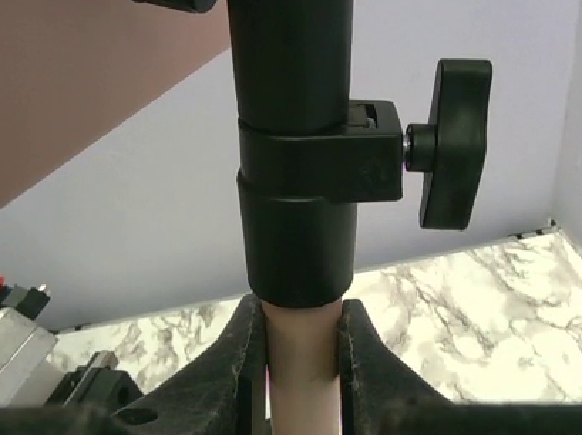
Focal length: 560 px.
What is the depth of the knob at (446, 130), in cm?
11.6
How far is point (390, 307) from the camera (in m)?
0.673
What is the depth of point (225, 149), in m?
0.641
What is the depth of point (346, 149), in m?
0.105
